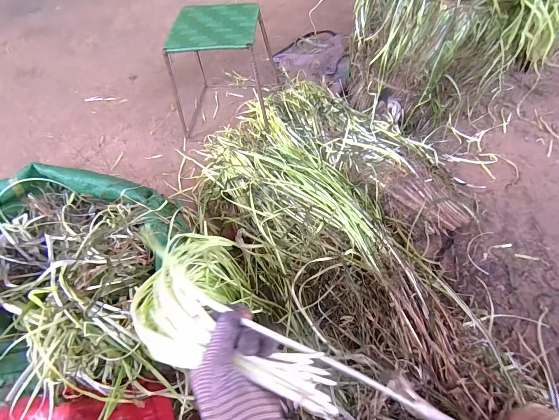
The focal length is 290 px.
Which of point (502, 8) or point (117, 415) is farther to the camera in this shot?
point (502, 8)

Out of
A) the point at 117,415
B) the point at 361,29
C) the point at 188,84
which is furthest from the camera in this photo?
the point at 188,84

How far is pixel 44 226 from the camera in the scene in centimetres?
61.7

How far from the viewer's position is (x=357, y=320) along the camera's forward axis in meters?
0.553

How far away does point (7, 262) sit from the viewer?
0.575 m

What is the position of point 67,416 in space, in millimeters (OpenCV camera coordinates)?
(-304, 296, 425)

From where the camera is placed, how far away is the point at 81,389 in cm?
38.8

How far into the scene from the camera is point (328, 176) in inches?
30.12

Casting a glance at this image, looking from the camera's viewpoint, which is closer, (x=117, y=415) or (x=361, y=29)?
(x=117, y=415)

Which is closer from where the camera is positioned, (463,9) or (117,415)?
(117,415)

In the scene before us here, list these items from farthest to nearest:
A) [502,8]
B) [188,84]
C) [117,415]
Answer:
[188,84] > [502,8] > [117,415]

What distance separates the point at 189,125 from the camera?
1039mm

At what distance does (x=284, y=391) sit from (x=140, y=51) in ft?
5.044

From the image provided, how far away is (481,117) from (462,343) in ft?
2.564

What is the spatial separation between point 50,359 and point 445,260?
0.781 meters

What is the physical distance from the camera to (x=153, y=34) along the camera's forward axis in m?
1.390

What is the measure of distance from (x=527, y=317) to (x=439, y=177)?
1.229 feet

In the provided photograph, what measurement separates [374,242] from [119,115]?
40.52 inches

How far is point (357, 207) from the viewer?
70.2cm

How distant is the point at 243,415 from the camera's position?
0.246 meters

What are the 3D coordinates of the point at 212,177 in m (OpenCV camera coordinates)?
(-0.200, -0.095, 0.861)

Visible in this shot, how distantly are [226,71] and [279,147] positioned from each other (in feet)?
1.846

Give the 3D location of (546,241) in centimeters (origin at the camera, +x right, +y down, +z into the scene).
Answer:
(68.3, 8.1, 73.4)
